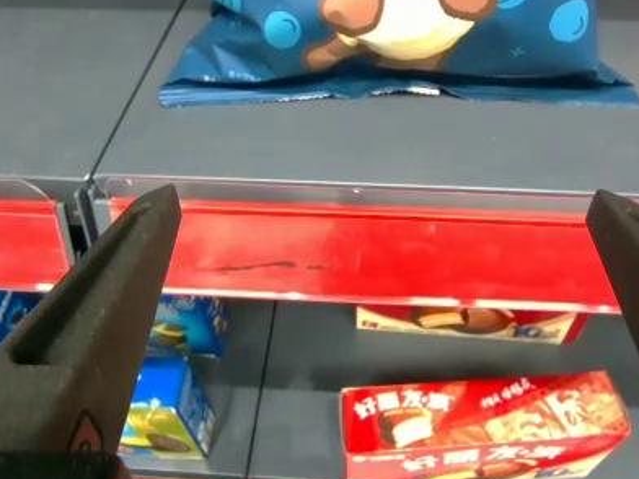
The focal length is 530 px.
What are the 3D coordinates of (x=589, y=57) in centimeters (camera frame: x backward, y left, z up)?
(-21.4, -11.3, 7.6)

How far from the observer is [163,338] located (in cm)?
55.5

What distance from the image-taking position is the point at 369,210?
0.204 metres

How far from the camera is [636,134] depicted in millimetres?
217

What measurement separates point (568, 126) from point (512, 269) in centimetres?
7.0

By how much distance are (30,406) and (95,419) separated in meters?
0.014

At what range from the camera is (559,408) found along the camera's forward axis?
45.7 centimetres

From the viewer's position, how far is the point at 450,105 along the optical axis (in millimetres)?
237

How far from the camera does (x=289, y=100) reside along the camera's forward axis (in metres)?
0.244

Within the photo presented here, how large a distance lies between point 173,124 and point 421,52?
0.111m

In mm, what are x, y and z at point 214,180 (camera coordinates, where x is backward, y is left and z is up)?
(-211, 41, 24)

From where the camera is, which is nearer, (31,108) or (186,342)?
(31,108)

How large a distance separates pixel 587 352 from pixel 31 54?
55.3 centimetres

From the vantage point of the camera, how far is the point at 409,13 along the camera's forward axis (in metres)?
0.206

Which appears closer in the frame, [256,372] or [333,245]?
[333,245]

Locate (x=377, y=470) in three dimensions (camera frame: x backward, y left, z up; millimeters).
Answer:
(-454, -49, -195)

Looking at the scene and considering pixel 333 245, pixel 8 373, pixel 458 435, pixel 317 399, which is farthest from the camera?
pixel 317 399

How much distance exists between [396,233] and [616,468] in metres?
0.432

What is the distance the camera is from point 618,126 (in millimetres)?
221

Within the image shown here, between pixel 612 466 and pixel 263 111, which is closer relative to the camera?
pixel 263 111

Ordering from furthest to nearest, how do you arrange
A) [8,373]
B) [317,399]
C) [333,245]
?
[317,399]
[333,245]
[8,373]

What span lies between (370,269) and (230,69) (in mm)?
107

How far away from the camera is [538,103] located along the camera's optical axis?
234 millimetres
